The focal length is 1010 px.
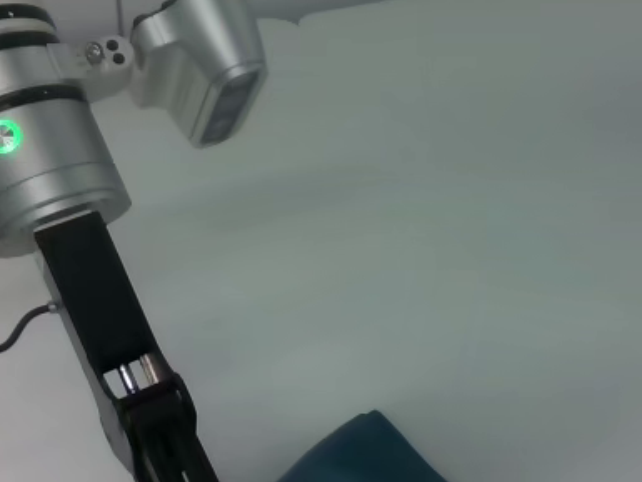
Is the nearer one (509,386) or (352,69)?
(509,386)

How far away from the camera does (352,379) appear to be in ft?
1.858

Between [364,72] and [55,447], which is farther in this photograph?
[364,72]

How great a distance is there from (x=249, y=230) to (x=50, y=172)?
291mm

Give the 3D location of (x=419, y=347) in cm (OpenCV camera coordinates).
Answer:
(5.8, 6.3, 58.8)

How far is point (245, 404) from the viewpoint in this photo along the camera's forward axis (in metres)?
0.550

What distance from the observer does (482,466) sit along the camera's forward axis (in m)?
0.512

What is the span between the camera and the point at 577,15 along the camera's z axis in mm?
1012

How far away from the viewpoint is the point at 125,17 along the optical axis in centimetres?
91.5

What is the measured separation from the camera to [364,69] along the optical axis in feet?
2.944

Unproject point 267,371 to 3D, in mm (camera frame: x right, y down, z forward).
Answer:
(-30, 74, 573)

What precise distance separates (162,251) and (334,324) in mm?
132

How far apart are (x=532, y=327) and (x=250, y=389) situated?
174 millimetres

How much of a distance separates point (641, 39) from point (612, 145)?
225 millimetres

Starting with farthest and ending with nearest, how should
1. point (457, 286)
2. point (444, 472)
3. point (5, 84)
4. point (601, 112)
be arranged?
point (601, 112) → point (457, 286) → point (444, 472) → point (5, 84)

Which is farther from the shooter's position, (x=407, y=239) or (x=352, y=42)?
(x=352, y=42)

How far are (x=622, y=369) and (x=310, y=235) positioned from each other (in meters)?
0.226

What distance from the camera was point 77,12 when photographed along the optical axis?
0.893 m

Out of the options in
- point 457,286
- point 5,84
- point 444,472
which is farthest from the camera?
point 457,286

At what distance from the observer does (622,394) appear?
558mm

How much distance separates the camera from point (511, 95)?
0.866 meters

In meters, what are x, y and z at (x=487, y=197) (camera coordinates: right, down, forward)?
(0.120, -0.031, 0.724)

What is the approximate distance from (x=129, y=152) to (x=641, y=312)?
38.6 cm
